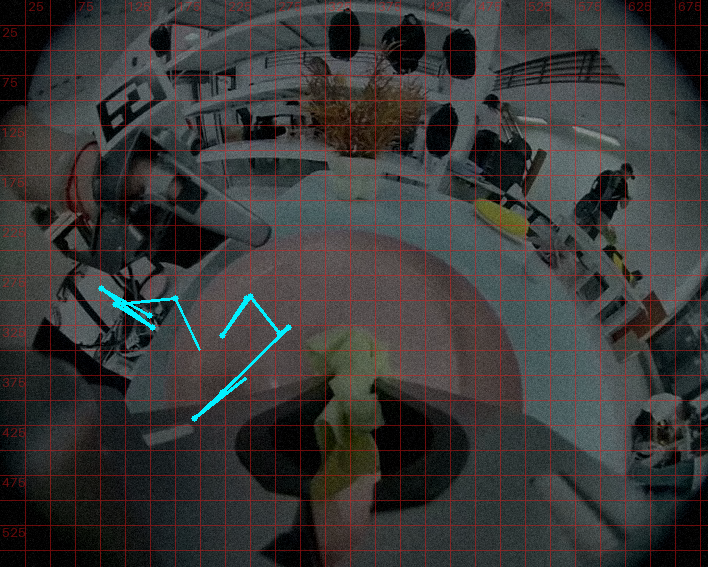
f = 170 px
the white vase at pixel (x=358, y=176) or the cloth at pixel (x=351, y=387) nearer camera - The cloth
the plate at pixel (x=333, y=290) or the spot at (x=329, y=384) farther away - The plate at pixel (x=333, y=290)
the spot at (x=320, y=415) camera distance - 3in
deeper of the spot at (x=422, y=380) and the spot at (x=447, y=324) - The spot at (x=447, y=324)
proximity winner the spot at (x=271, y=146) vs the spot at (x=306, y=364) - The spot at (x=306, y=364)
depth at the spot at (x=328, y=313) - 6in
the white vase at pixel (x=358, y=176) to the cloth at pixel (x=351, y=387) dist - 13in
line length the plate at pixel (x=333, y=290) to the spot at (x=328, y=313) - 1in
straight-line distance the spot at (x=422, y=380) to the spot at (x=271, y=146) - 55in
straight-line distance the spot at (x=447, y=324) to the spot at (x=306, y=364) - 5in
